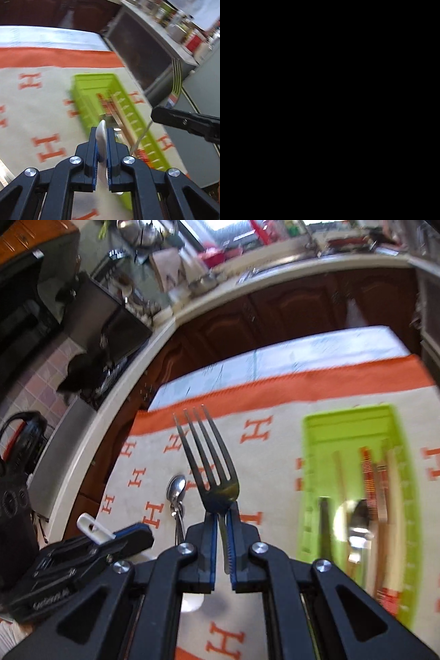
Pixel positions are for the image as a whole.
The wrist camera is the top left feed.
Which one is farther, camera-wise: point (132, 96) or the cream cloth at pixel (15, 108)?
Point (132, 96) is further.
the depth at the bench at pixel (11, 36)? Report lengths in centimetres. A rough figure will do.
Roughly 30 cm from the viewpoint.
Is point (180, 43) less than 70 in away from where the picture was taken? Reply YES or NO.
YES
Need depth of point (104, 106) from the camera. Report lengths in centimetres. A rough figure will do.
Estimated at 32 cm.
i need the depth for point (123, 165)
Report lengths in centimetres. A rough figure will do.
Depth: 8 cm.
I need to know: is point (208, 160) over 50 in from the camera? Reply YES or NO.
NO
